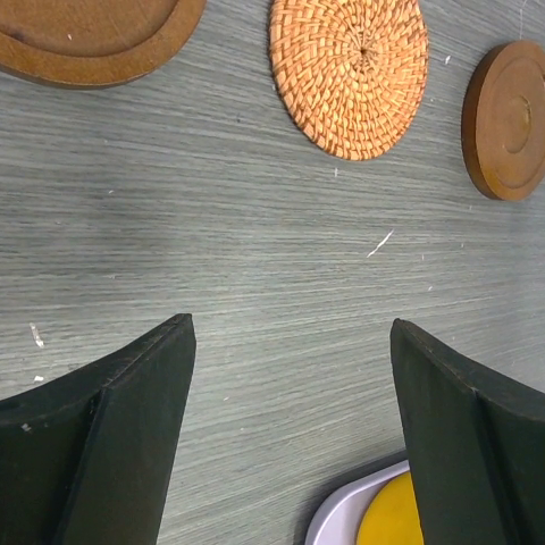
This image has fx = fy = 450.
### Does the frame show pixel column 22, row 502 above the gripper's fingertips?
no

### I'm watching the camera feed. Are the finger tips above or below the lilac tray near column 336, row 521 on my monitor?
above

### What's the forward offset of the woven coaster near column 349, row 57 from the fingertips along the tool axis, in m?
around 0.147 meters

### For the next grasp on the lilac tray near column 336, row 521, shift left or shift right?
right

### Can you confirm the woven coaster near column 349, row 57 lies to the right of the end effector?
yes

